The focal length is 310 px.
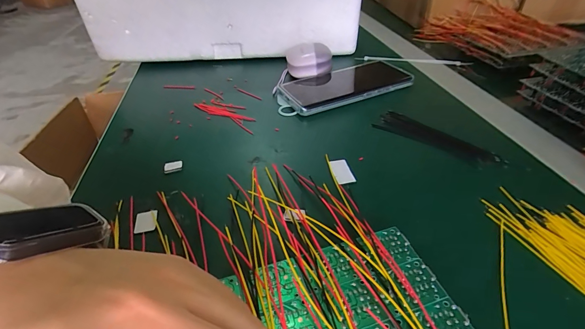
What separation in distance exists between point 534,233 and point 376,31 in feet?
1.608

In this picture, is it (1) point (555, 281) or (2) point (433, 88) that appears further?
(2) point (433, 88)

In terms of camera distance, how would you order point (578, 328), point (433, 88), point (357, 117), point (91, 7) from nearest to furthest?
1. point (578, 328)
2. point (357, 117)
3. point (433, 88)
4. point (91, 7)

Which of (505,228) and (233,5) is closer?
(505,228)

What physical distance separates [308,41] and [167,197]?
0.320 metres

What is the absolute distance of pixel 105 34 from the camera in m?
0.447

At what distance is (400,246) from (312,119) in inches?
7.60

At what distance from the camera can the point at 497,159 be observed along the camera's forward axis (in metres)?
0.275

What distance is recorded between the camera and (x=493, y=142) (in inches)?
11.34

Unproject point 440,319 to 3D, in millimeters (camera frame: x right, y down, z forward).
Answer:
(75, 78, 159)

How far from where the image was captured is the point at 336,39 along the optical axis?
47.0 cm

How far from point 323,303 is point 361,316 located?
20mm

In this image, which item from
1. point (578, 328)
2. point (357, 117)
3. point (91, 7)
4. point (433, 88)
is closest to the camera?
point (578, 328)

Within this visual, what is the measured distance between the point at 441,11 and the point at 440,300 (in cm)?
70.5

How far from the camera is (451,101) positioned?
356 mm

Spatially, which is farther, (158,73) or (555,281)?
(158,73)

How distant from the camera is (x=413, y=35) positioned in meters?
0.558

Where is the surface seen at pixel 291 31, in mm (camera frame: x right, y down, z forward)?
(-1, -194, 458)

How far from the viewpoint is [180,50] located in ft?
1.544

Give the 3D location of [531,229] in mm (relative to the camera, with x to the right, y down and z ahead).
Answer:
(163, 45, 215)

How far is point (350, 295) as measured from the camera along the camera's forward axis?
0.171m

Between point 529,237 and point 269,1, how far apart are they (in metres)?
0.398

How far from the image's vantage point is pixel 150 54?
47.1 centimetres
